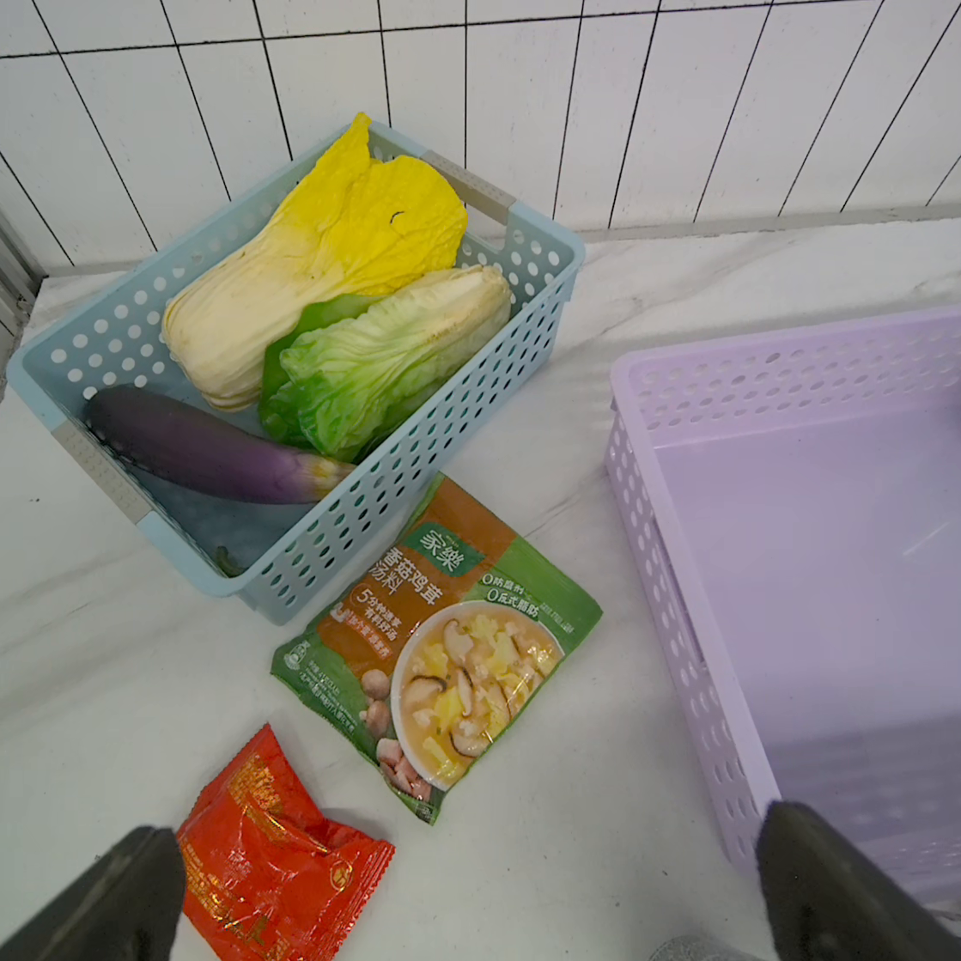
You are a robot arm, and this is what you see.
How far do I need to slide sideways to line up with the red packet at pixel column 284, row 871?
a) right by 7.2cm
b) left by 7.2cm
b) left by 7.2cm

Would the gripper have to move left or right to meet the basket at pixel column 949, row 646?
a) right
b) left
a) right

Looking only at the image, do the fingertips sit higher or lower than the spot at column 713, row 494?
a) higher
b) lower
b) lower

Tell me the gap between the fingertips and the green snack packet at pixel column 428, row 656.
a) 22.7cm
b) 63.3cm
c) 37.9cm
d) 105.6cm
a) 22.7cm

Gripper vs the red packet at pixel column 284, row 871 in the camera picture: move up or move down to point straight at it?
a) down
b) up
a) down

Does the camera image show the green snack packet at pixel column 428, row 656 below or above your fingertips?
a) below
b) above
b) above

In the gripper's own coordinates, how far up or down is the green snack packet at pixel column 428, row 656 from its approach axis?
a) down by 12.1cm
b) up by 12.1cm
a) down by 12.1cm

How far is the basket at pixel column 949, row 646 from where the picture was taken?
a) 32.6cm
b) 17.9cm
a) 32.6cm

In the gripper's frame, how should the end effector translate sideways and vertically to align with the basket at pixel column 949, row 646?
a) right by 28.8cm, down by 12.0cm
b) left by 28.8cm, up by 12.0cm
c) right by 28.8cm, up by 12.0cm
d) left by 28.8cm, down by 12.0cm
a) right by 28.8cm, down by 12.0cm

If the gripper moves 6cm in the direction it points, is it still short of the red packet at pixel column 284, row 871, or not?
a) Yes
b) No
a) Yes

